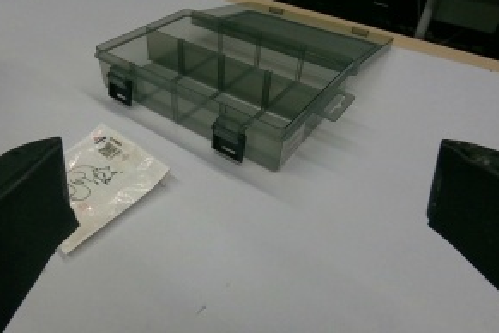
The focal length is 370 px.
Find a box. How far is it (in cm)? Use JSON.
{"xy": [206, 78], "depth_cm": 35.9}
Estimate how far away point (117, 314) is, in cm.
18.9
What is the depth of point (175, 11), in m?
0.521
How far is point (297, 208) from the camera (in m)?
0.246
